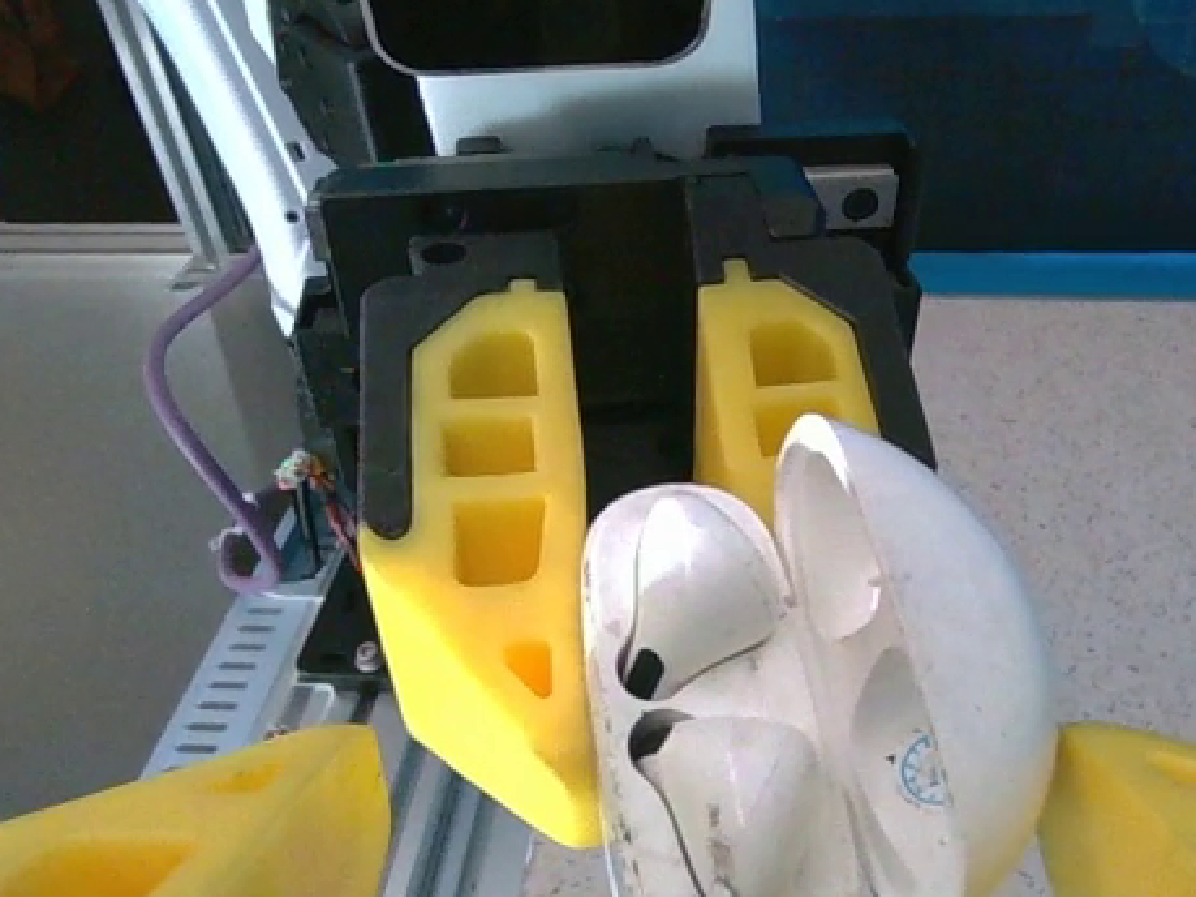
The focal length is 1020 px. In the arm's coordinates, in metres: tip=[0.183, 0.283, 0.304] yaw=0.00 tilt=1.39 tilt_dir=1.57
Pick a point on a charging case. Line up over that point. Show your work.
Charging case: at (895, 647)
Where the gripper would land: (709, 775)
Gap right in the picture ≈ 0.016 m
Gap up in the picture ≈ 0.003 m
Picture right, in the arm's axes = (cos(yaw), sin(yaw)) = (cos(0.00), sin(0.00)) = (1.000, 0.000)
Picture up, in the arm's axes = (-sin(yaw), cos(yaw)) = (0.000, 1.000)
Move = gap right · picture right + gap up · picture up = 0.016 · (1.000, 0.000) + 0.003 · (0.000, 1.000) = (0.016, 0.003) m
Target = tip + move = (0.183, 0.283) + (0.016, 0.003) = (0.199, 0.286) m
Distance to move = √(0.016² + 0.003²) = 0.016 m
Lined up before moving (within 0.02 m)? 0.016 < 0.02, so yes
